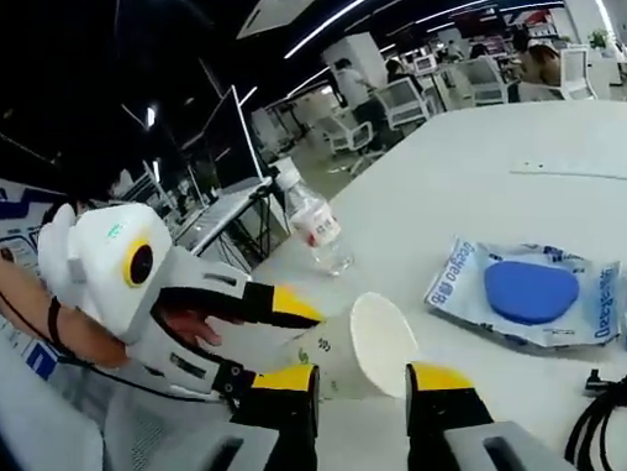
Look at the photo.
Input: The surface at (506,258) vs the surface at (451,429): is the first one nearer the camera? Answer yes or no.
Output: No
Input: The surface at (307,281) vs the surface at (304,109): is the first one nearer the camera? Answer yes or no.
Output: Yes
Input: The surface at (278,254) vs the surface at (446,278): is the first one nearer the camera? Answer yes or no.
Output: No
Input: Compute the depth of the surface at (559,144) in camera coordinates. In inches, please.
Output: 13.2
